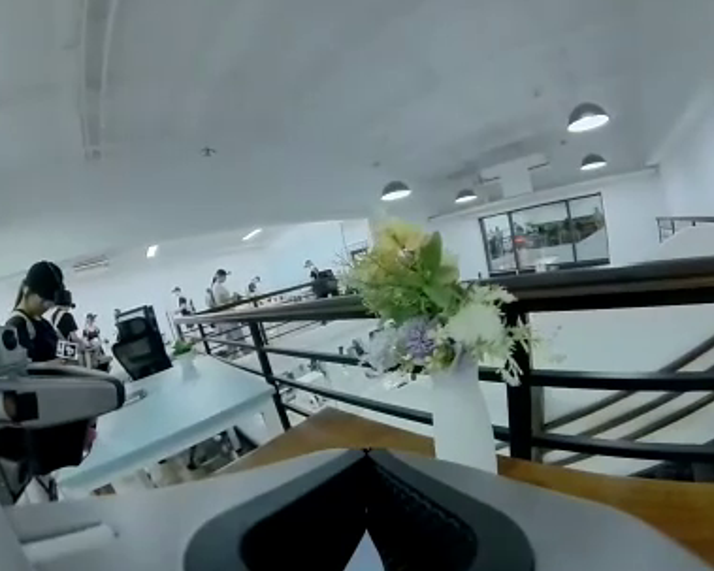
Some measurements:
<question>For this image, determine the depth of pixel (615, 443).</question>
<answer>Looks like 0.44 m.</answer>
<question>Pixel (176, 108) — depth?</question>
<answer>2.83 m from the camera.</answer>
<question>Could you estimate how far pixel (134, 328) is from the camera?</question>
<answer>Around 2.13 m.</answer>
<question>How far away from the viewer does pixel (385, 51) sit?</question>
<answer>It's about 2.83 m away.</answer>
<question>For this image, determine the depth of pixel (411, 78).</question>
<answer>Looks like 3.31 m.</answer>
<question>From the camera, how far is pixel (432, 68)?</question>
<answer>I'd estimate 3.16 m.</answer>
